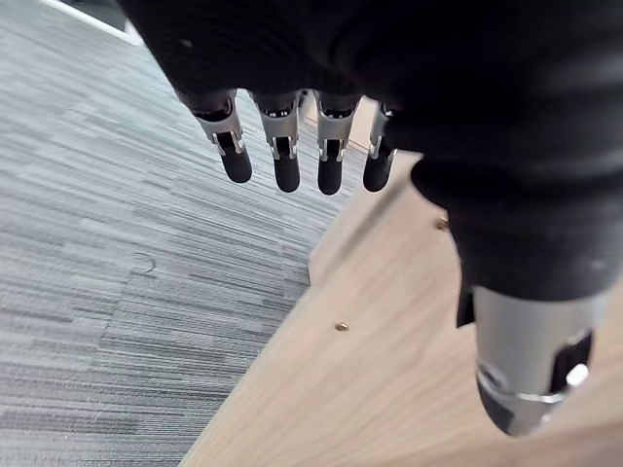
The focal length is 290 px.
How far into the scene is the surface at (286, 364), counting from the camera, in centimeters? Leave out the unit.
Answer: 23.2
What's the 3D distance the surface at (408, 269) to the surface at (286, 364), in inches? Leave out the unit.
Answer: 5.1
